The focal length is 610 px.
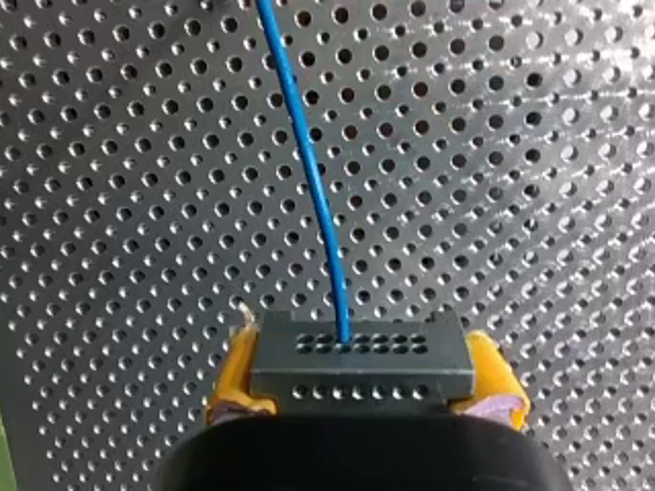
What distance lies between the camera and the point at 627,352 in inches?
14.62

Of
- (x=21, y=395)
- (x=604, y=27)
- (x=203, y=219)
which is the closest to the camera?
(x=604, y=27)

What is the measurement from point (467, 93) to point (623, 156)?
0.093 meters

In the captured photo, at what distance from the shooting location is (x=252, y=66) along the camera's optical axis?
343 millimetres

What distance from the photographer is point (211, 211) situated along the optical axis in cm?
37.2

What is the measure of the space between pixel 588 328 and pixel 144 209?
27.8cm

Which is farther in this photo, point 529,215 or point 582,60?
point 529,215

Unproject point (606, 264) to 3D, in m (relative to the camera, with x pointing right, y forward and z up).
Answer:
(0.164, 0.355, -0.011)

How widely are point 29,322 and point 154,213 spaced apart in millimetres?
117

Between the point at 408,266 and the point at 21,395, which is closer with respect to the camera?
the point at 408,266

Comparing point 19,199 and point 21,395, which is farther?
point 21,395

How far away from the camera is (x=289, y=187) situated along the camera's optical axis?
362 mm

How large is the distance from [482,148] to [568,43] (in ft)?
0.222

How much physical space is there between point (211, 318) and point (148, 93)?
5.54 inches

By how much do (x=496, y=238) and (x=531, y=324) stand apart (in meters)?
0.061

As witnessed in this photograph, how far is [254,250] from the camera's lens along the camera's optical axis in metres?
0.377

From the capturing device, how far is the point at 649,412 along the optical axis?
0.382 m

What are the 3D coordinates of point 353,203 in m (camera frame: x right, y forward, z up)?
(0.015, 0.366, 0.025)

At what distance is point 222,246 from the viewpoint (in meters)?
0.379

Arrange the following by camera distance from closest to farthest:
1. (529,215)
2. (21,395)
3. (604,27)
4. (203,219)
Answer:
(604,27) → (529,215) → (203,219) → (21,395)

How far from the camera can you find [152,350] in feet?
1.337

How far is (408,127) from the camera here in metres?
0.344

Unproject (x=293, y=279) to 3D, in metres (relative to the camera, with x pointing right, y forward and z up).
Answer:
(-0.021, 0.380, -0.021)
